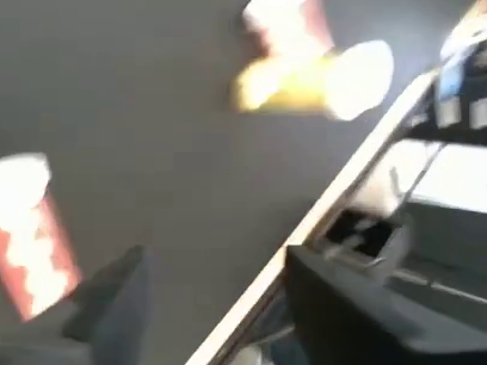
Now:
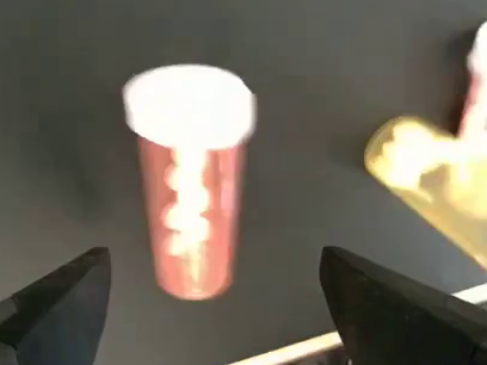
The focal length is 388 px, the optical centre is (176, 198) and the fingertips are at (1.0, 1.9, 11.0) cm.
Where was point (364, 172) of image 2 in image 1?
[238, 109]
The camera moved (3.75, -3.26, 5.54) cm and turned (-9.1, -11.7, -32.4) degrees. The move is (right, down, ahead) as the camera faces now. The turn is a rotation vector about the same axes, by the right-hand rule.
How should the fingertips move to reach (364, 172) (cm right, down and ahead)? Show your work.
In image 1: (238, 109)
Lens distortion: small
With the camera's turn undone = (238, 109) rotated by (9.1, 11.7, 32.4) degrees = (386, 113)
Shift in y = 113 - 172 = -59 px
Pixels from centre = 113 - 198 = -85 px
Depth = (focal length * move down - pixels from centre * move ahead) / shift = (388 * (-3.26) - (-85) * 5.54) / (-59) = (-1264.88 - (-470.9)) / (-59) = -793.98 / (-59) = 13.5 cm
Right of the camera = (x - centre x) * depth / focal length = (364 - 176) * 13.5 / 388 = 6.5 cm
Down from the camera = (y - centre y) * depth / focal length = (172 - 198) * 13.5 / 388 = -0.9 cm
From the fingertips = (right, down, depth) - fingertips = (6.5, -0.9, 13.5) - (1.0, 1.9, 11.0) = (5.5, -2.8, 2.5) cm
Would the fingertips close on that exact spot? no
